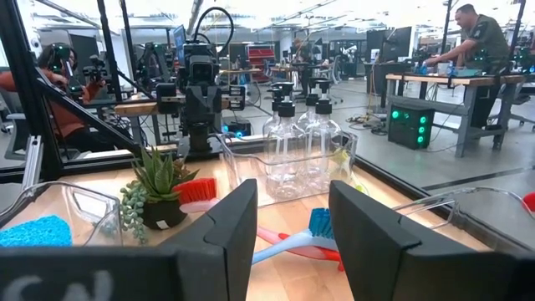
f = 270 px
If this shot were printed on clear film and looked at from the front, would the blue brush at (316,237) appear on the right or left of the blue sponge at (45,232)?
(A) right
(B) left
(A) right
Passing an item from the spot of the blue sponge at (45,232) to the spot of the blue brush at (316,237), which image direction does it move: left or right?
(A) right
(B) left
(A) right
